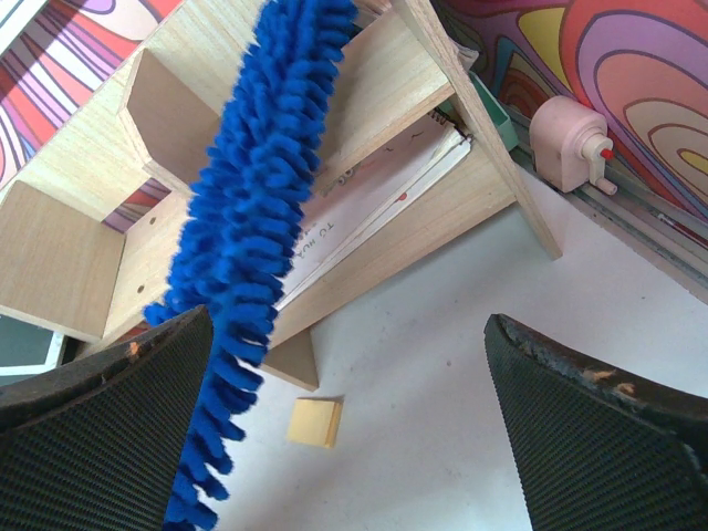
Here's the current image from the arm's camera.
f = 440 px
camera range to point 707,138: 335 millimetres
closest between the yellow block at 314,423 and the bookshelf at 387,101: the bookshelf
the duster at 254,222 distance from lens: 241 millimetres
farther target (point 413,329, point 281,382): point 281,382
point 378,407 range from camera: 487 millimetres
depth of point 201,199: 267 millimetres
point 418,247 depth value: 401 millimetres
